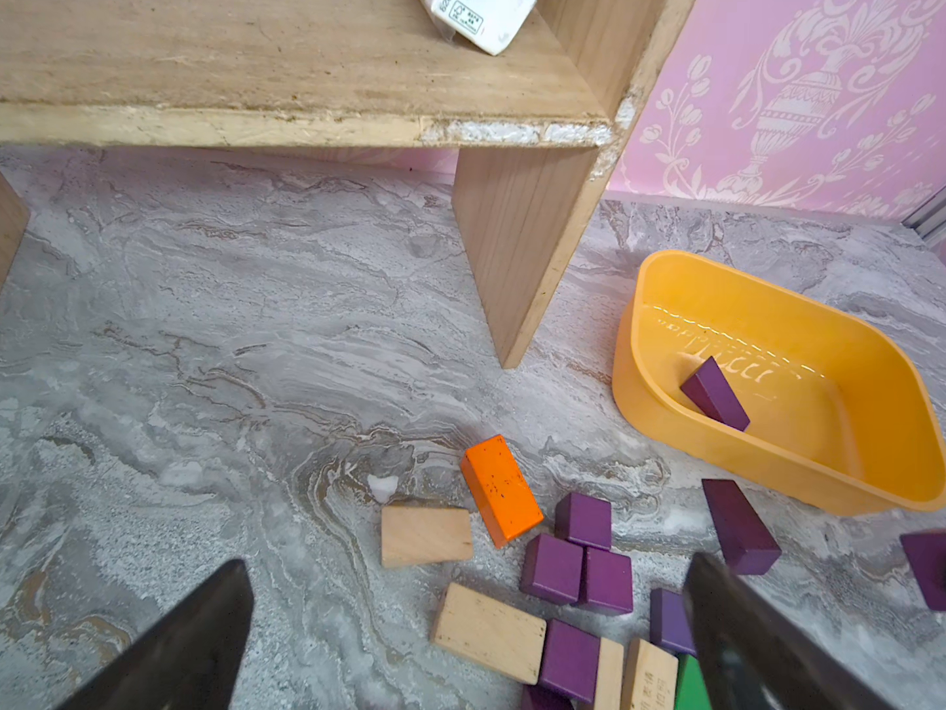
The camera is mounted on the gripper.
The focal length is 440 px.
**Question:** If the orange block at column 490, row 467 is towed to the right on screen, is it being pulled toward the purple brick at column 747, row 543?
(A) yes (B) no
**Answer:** (A)

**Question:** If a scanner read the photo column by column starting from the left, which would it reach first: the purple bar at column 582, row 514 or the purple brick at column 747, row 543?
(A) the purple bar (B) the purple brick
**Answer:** (A)

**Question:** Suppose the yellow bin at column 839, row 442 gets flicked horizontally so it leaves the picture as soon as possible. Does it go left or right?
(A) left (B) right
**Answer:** (B)

